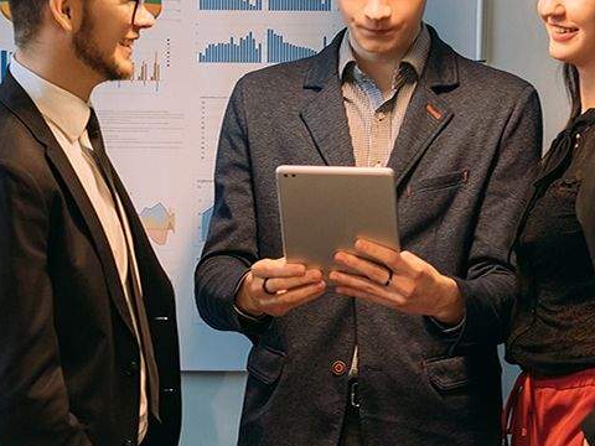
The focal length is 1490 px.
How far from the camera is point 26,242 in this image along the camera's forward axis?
6.21ft

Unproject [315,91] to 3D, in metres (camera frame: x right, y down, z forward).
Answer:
(0.03, -0.22, 2.51)

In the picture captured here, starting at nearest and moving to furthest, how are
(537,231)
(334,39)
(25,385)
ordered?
(25,385) → (537,231) → (334,39)

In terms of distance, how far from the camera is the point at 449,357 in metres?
2.42

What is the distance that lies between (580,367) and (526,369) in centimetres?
10

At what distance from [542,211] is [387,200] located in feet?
0.99

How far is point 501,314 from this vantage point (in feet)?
7.68

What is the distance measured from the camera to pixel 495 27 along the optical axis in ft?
10.1

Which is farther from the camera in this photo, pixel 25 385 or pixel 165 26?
pixel 165 26

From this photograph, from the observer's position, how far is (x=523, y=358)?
2.32 m

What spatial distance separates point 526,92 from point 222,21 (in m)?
0.84

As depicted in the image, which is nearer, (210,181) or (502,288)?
(502,288)

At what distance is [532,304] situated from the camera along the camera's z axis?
234 cm

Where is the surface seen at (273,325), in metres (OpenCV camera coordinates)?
(-0.04, 0.17, 2.47)

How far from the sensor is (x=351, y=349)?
2.44 m

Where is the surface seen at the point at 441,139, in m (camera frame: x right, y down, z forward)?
(0.23, -0.14, 2.42)

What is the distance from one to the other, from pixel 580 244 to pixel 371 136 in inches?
16.3

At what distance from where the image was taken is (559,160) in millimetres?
2329

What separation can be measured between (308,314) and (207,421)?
0.79m

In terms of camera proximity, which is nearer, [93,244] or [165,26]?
[93,244]

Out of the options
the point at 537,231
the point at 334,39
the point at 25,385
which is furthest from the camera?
the point at 334,39

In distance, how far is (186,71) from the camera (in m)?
3.12

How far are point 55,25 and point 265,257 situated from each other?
61cm
